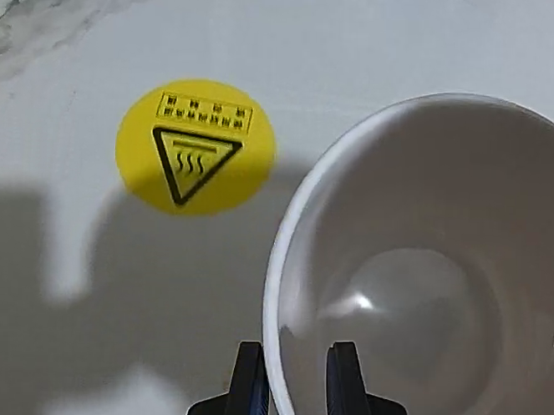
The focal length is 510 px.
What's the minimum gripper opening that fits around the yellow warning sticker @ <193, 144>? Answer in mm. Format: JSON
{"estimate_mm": 98}
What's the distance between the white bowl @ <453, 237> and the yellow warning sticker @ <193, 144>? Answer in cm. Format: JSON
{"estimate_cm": 19}
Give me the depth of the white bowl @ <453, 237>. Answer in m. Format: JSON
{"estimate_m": 0.17}
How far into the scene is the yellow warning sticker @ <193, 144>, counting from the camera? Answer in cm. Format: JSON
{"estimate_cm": 31}
